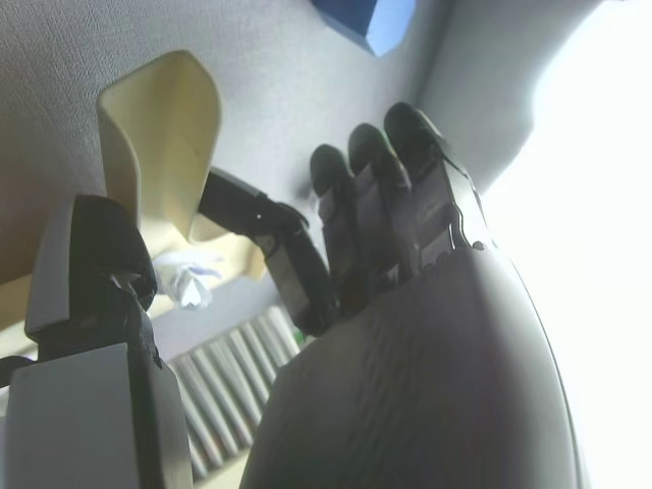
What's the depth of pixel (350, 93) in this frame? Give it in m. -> Depth: 0.229 m.
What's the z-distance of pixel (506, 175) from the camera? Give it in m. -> About 0.298 m.
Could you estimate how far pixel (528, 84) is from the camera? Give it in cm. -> 24.1 cm.
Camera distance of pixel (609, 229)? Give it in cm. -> Maybe 27.9 cm.
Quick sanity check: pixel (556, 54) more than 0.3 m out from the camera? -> no
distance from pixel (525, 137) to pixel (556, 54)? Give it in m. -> Roughly 0.060 m in a straight line.
